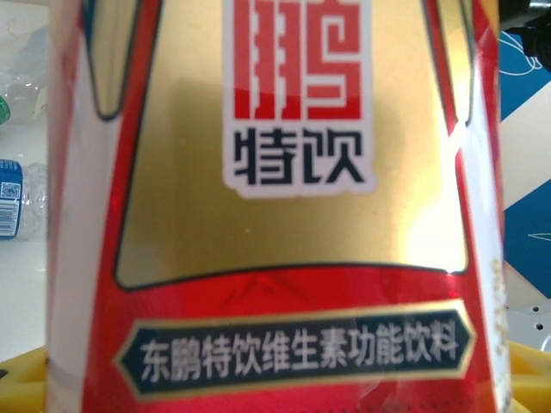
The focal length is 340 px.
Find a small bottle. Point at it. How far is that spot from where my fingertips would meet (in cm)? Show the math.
Where the fingertips would meet: at (281, 331), depth ≈ 9.4 cm
Small bottle: at (23, 184), depth ≈ 27.3 cm
Forward = object depth − fingertip depth = 27.3 − 9.4 = 17.9 cm
Right of the fingertips ≈ -20.7 cm
Down from the fingertips ≈ -5.2 cm
Distance = √(forward² + right² + down²) = √(17.9² + (-20.7)² + (-5.2)²) = 27.9 cm
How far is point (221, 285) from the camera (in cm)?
5.4
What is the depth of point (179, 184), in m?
0.06
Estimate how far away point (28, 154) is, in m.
0.34
